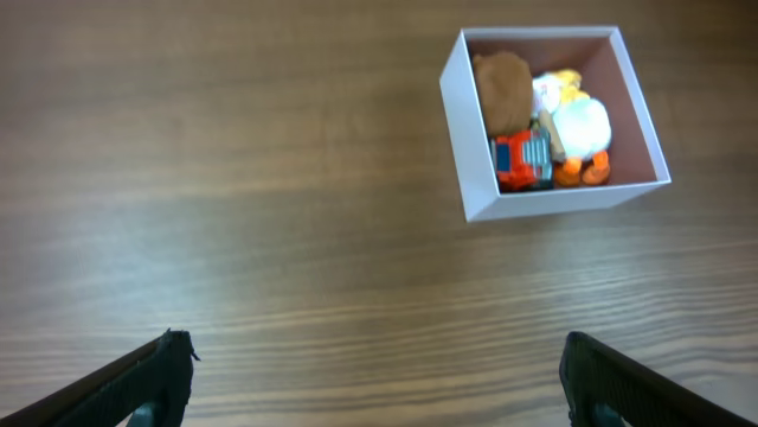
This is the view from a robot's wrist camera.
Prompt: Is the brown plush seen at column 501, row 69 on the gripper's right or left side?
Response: right

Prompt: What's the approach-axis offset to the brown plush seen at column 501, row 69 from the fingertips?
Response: 36.0 centimeters

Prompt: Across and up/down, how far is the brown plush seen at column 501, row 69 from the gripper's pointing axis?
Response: 12.8 centimeters to the right, 3.2 centimeters up

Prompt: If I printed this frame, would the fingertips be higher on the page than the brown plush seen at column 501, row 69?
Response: no

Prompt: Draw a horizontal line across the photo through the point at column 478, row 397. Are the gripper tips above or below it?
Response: above

